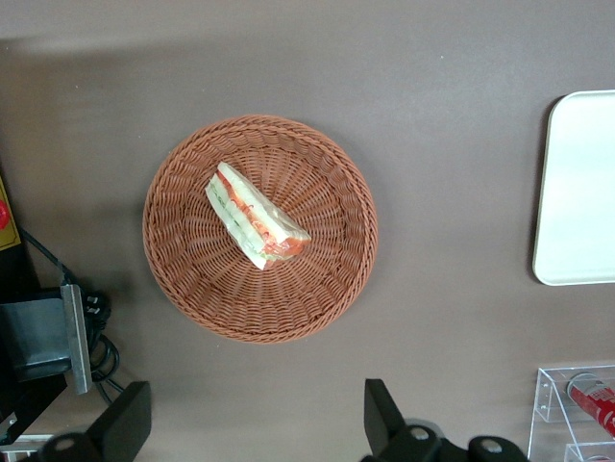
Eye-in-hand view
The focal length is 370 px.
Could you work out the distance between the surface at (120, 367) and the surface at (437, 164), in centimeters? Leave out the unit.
54.9
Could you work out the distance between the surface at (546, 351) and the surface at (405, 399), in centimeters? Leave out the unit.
23.0
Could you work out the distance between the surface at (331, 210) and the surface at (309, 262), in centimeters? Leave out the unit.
7.8
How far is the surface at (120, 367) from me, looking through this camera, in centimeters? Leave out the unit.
56.2
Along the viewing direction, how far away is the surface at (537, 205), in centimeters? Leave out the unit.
51.6
